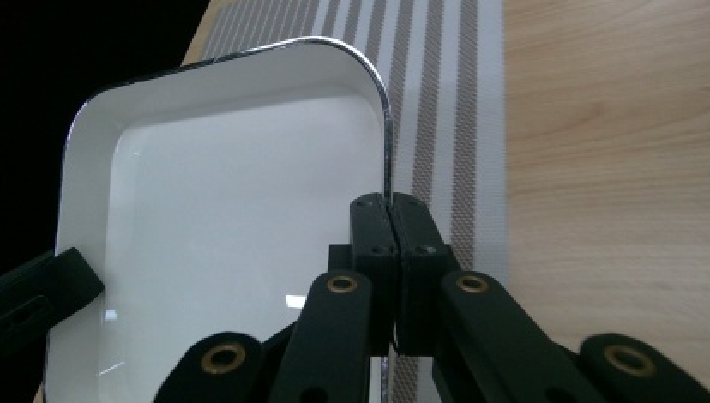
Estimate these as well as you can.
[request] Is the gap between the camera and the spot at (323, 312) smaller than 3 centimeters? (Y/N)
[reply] N
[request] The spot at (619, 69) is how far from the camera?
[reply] 17.8 centimeters
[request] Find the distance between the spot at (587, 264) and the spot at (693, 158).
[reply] 6.0 centimeters
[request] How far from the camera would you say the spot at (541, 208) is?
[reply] 16.9 centimeters
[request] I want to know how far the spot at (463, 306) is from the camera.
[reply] 6.4 centimeters
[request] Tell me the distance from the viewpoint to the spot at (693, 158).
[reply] 14.9 centimeters
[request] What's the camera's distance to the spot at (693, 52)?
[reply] 16.6 centimeters
